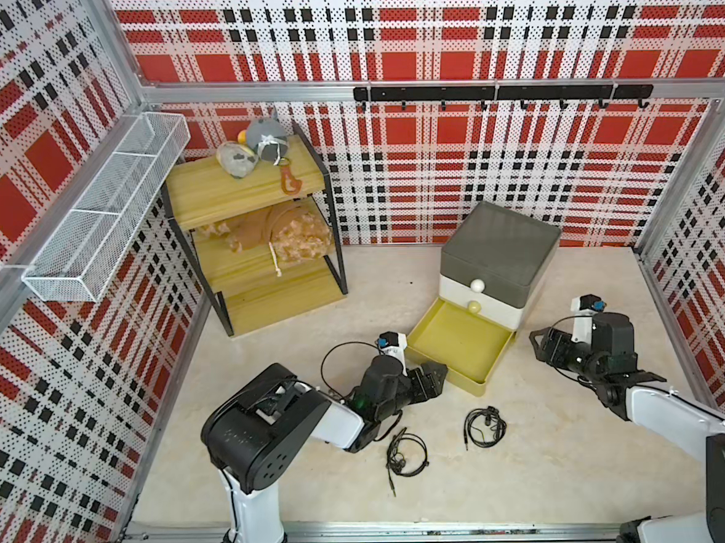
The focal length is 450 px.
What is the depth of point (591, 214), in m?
1.209
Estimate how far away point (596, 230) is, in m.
1.245
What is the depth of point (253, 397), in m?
0.535
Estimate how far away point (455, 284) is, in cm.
97.8
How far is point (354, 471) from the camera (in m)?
0.862
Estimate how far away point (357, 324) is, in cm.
108.5
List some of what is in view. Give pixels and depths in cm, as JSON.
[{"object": "brown plush toy", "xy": [295, 232], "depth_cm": 89.9}, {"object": "orange carabiner clip", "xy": [296, 187], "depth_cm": 86.8}, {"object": "wooden three-tier shelf", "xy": [261, 251], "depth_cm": 96.8}]
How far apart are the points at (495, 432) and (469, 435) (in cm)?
5.4
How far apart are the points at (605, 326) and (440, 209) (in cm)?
60.9
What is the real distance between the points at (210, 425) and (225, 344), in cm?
58.3
